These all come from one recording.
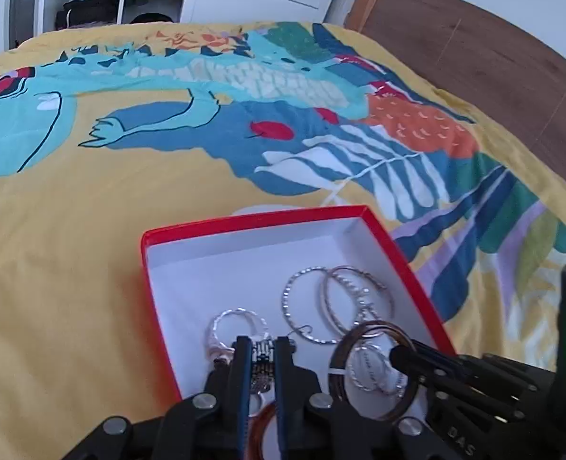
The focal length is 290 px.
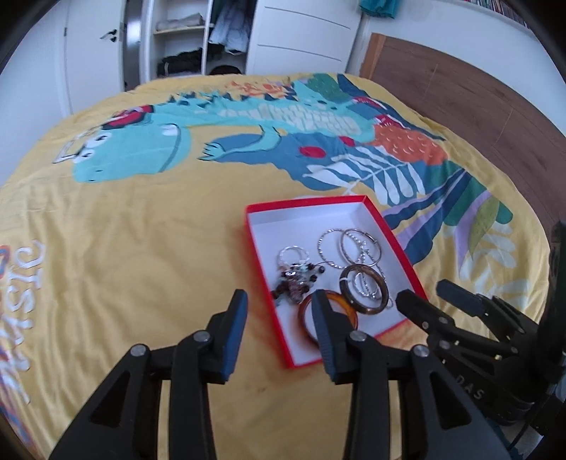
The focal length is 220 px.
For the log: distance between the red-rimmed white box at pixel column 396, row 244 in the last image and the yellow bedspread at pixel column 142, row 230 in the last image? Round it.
38 centimetres
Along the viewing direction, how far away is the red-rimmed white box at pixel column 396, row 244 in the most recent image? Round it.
29 centimetres
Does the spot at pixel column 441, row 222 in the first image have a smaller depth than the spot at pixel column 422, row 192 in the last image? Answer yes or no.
Yes
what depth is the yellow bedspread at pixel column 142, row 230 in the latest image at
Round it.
27 centimetres
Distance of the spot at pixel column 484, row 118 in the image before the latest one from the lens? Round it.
57 centimetres
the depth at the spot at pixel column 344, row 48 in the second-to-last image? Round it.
75 centimetres
